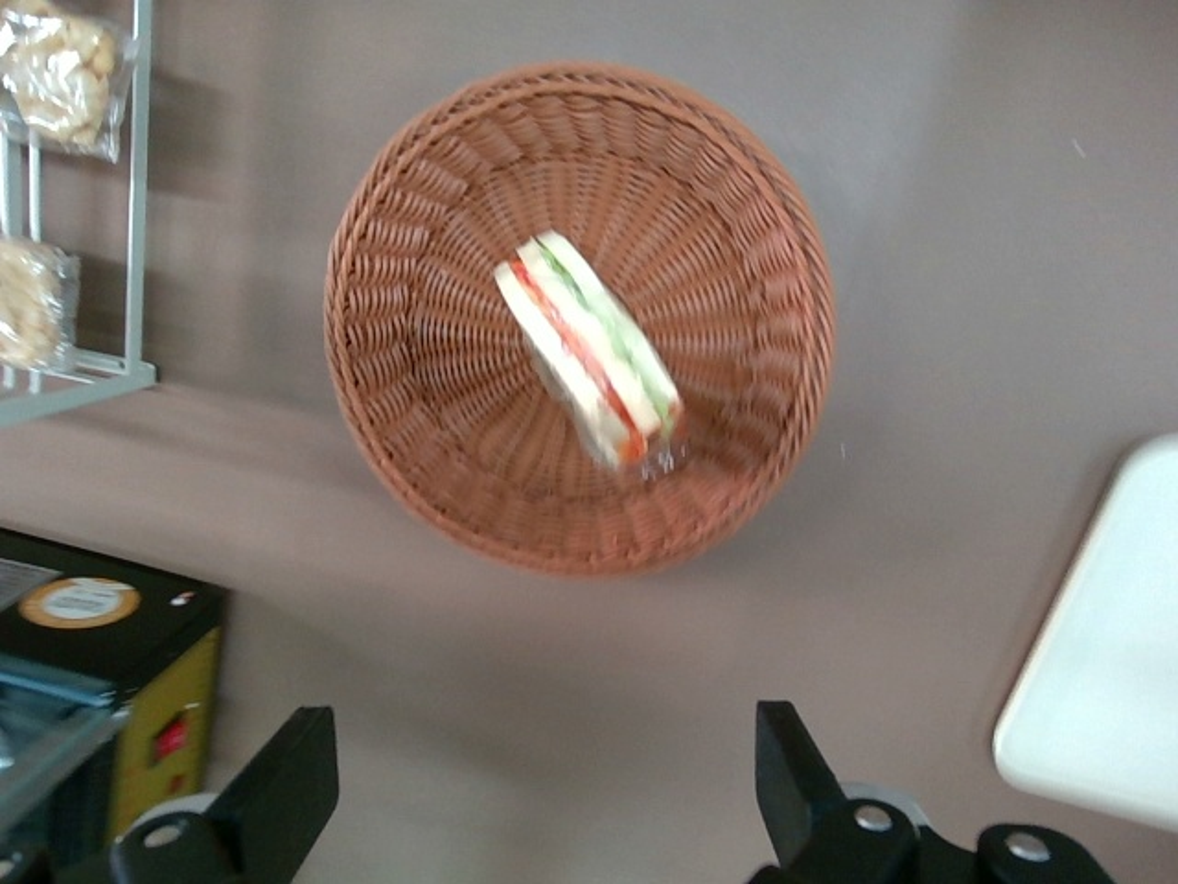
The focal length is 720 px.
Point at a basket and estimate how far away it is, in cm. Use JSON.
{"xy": [444, 500], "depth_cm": 45.3}
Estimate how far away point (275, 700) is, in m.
0.548
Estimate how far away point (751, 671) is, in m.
0.518
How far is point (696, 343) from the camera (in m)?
0.448
